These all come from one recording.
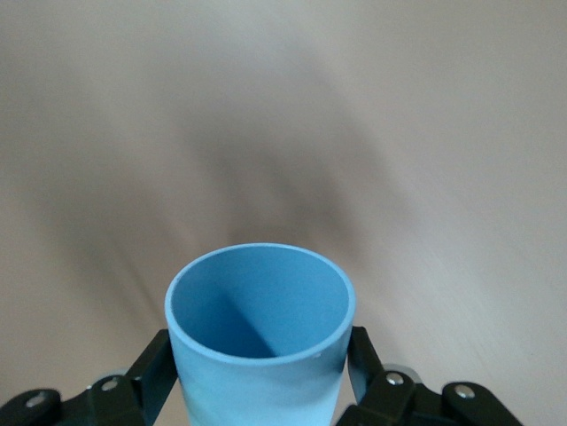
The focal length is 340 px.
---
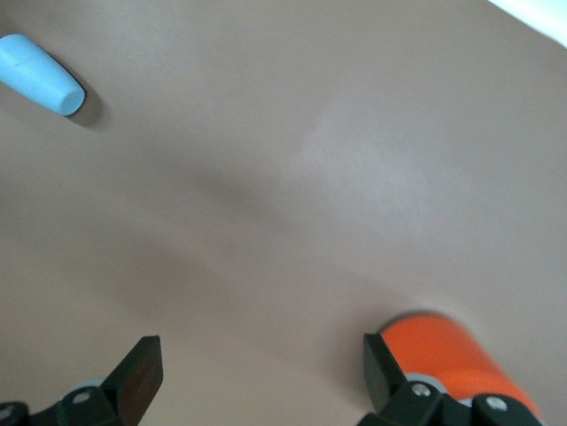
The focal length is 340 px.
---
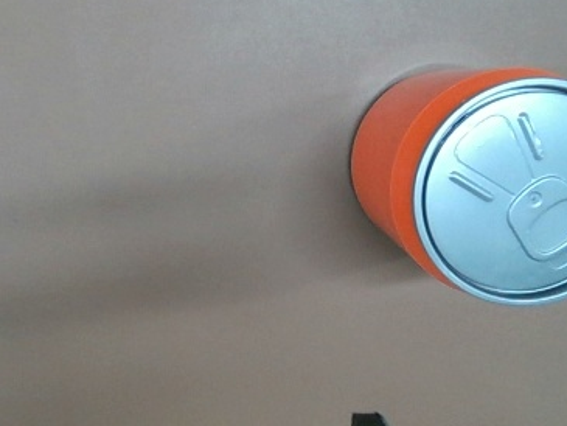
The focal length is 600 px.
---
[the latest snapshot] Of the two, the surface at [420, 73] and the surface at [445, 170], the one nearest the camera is the surface at [445, 170].
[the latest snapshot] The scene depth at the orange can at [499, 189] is 44.1 cm.
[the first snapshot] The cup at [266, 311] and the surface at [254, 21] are 19.2 cm apart.
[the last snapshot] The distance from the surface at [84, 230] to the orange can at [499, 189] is 41.2 cm.
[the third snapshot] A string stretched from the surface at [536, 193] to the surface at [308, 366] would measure 33.6 cm.
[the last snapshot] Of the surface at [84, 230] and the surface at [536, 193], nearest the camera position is the surface at [536, 193].
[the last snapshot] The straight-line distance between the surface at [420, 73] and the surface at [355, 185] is 13.0 cm.
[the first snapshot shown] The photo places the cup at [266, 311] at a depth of 17.8 cm.
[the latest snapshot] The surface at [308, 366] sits 68.0 cm from the camera.
